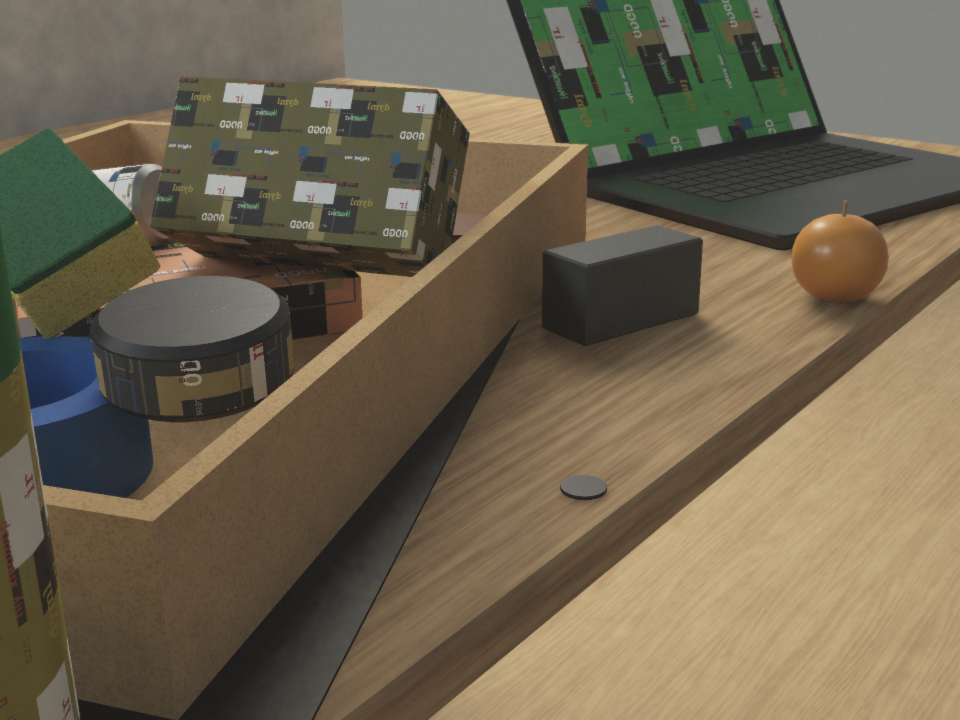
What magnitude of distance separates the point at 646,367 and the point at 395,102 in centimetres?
20.7

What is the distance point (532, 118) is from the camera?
1.431m

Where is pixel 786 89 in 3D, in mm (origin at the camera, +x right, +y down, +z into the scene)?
(319, -282, 1253)

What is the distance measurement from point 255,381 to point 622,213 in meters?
0.568

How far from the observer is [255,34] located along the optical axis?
1606 millimetres

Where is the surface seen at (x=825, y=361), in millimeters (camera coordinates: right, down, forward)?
(205, 1, 712)

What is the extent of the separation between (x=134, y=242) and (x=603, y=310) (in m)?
0.278

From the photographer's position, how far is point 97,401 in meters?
0.519

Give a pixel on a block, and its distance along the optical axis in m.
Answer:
[620,283], 0.724 m

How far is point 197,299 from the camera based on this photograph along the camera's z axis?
53.1cm

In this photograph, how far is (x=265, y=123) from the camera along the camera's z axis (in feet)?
2.282

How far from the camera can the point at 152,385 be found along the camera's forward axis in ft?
1.612

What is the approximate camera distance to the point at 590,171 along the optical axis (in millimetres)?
1085

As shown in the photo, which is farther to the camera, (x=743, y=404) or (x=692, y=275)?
(x=692, y=275)

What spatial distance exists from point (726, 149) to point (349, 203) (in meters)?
0.614

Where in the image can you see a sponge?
(65, 235)

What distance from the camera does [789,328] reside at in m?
0.749

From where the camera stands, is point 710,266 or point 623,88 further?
point 623,88

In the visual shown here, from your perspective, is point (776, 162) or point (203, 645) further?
point (776, 162)
